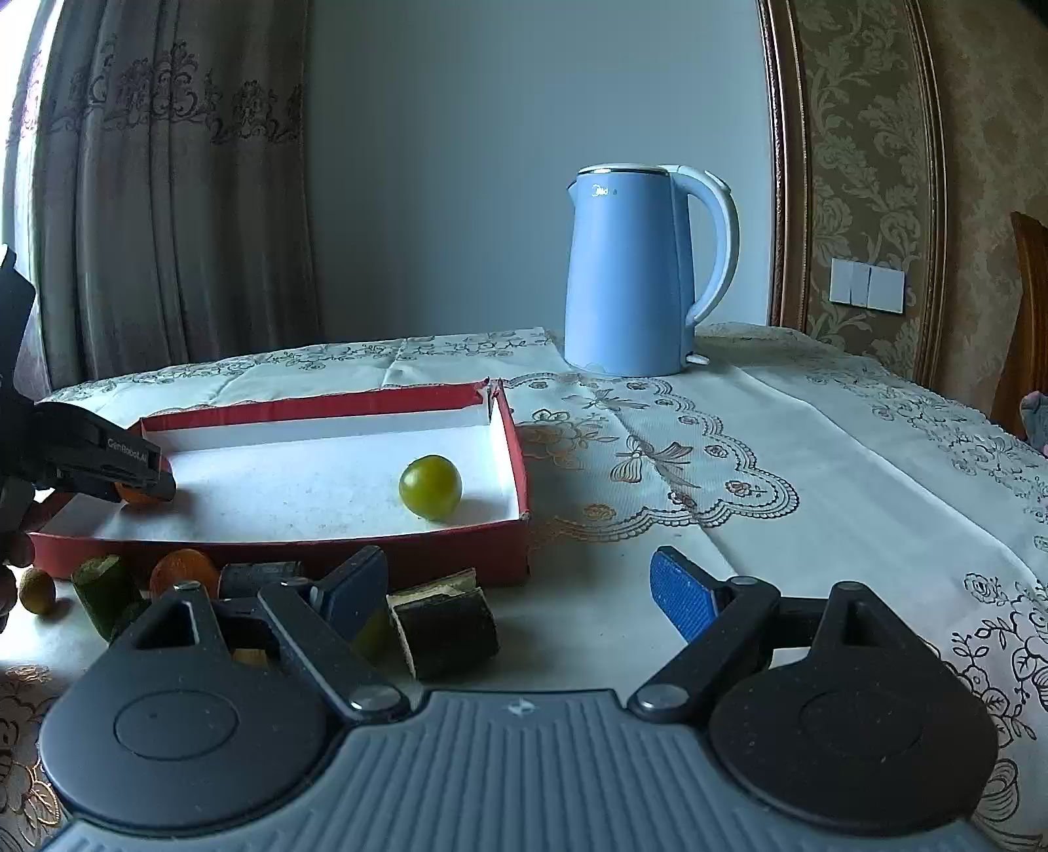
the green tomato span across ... 3.4 cm
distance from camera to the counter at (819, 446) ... 33.5 cm
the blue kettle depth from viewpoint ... 47.3 cm
